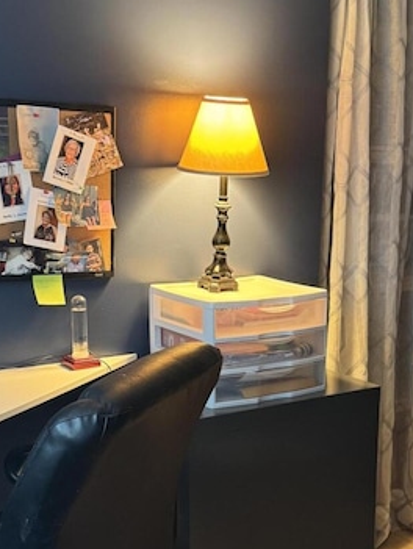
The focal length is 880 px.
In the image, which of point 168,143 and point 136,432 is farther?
point 168,143

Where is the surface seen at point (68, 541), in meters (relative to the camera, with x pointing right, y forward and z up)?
(-0.22, 1.39, -0.43)

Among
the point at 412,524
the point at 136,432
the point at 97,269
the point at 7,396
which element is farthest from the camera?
the point at 412,524

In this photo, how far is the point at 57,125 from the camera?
2489mm

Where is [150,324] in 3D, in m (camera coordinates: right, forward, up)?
(-0.17, 2.69, -0.16)

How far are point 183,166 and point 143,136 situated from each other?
215 mm

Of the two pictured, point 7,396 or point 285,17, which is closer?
point 7,396

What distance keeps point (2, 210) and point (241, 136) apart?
68cm

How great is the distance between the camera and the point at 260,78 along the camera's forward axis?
2809 mm

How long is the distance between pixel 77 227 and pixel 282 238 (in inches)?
27.7

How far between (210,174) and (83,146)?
1.19 ft

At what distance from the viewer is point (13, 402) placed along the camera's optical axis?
2148 mm

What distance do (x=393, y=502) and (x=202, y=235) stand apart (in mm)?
1258

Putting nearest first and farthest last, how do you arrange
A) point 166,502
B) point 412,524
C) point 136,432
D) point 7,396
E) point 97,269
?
point 136,432
point 166,502
point 7,396
point 97,269
point 412,524

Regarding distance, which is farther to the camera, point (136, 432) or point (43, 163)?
point (43, 163)

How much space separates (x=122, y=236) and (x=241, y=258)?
41 cm

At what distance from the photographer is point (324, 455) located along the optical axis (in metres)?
2.36

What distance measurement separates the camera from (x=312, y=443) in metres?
2.33

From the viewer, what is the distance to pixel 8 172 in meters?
2.44

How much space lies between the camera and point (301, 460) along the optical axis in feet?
7.60

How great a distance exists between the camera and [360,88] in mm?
2864

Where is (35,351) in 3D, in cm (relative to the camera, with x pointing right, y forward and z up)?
(-49, 255, -22)

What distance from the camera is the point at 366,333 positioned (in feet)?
9.69
